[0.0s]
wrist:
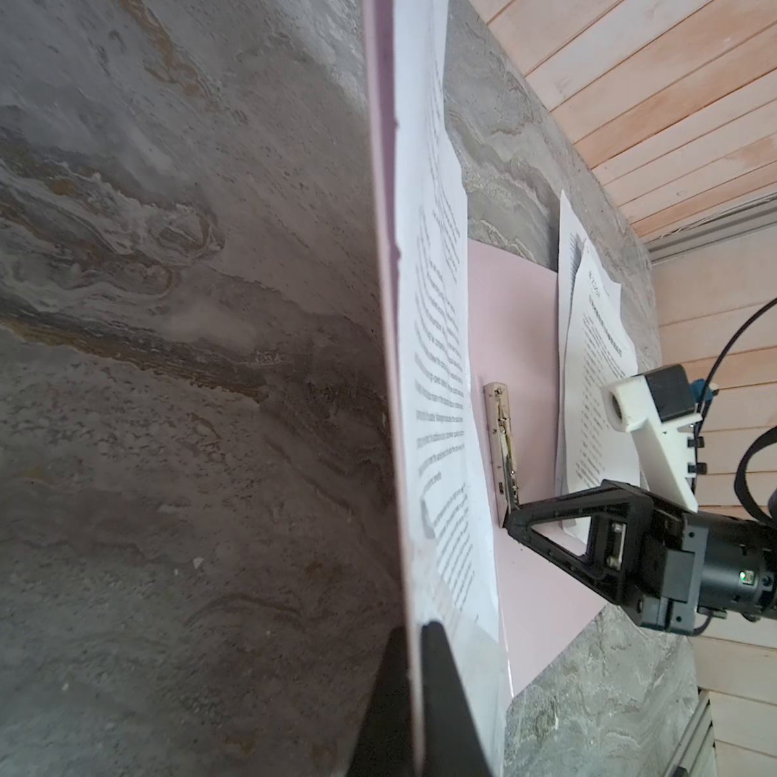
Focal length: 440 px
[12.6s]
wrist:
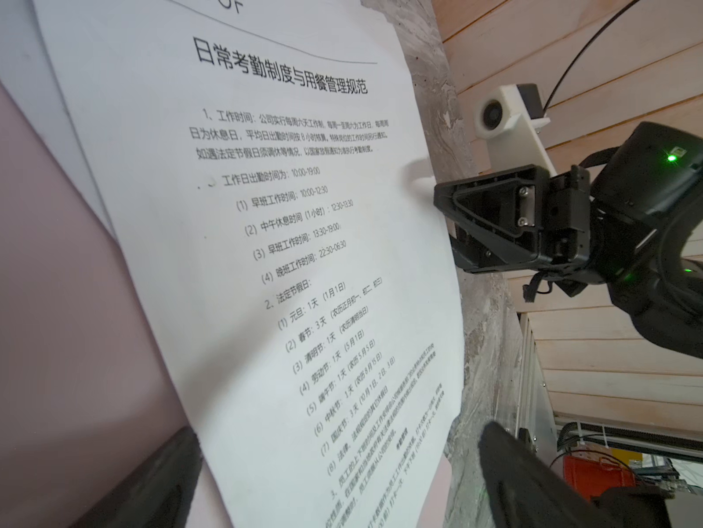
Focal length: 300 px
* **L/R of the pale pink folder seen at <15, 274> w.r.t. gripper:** left
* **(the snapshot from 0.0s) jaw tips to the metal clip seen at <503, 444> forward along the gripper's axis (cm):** 21.4
